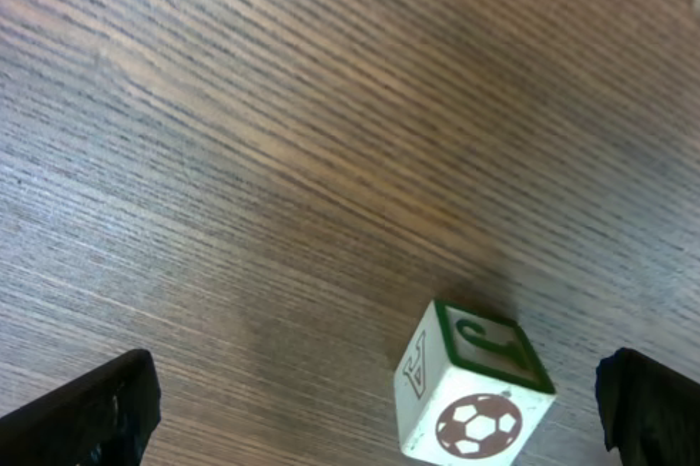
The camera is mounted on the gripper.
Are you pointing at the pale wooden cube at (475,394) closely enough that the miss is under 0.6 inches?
No
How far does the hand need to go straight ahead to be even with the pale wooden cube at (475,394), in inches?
Estimated 0.3 inches.
